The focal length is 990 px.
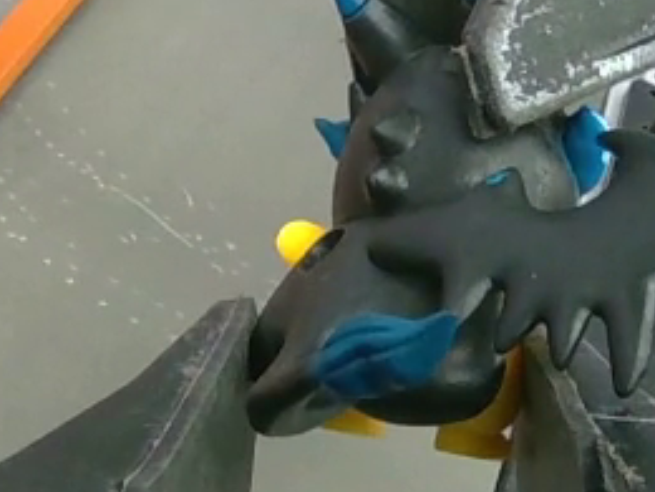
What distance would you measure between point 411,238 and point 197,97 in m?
0.379

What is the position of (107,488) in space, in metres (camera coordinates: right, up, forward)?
(-0.018, -0.020, 0.082)

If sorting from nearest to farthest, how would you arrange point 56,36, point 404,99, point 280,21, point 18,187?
1. point 404,99
2. point 18,187
3. point 56,36
4. point 280,21

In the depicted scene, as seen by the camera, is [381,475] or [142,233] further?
[142,233]

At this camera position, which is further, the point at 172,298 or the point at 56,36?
the point at 56,36

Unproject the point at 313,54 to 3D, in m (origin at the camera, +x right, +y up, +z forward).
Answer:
(-0.007, 0.104, 0.532)

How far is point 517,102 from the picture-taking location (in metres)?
0.122

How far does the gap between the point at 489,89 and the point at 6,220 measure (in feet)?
1.044

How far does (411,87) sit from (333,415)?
45mm

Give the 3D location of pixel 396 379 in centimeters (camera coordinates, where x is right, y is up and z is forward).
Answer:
(0.8, -1.5, 11.2)

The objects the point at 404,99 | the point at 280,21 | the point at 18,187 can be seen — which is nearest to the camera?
the point at 404,99

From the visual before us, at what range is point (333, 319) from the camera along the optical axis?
11.9 cm

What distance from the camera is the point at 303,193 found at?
0.462 meters

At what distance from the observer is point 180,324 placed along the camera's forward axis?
1.301ft

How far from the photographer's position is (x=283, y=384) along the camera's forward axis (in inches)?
4.67

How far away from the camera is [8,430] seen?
348mm

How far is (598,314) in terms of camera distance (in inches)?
4.25

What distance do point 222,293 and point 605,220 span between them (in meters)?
0.309

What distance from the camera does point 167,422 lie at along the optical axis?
0.098m

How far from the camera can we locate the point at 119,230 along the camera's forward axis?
41.7cm

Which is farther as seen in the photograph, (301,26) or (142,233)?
(301,26)

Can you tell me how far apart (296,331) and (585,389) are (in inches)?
1.42

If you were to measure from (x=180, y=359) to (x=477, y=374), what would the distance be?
35 millimetres
